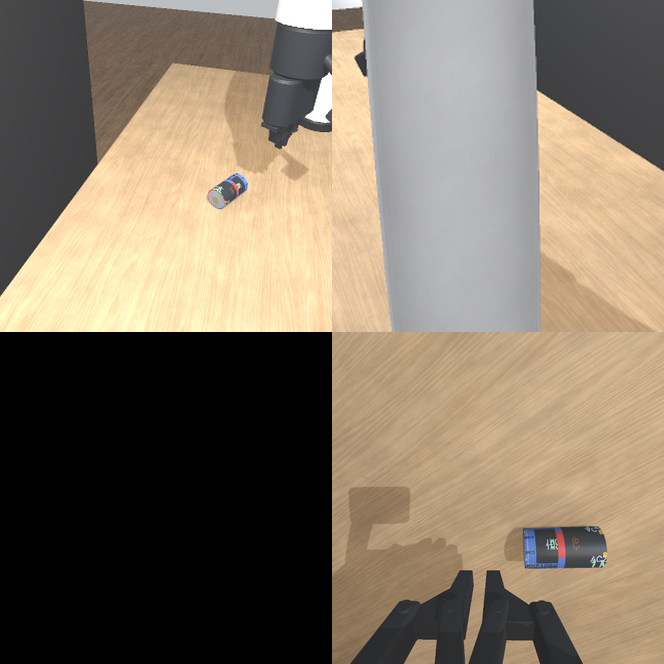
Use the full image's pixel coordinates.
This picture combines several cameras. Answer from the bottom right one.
- the battery side relative to gripper (left/right): right
- the battery depth value (inches): 6
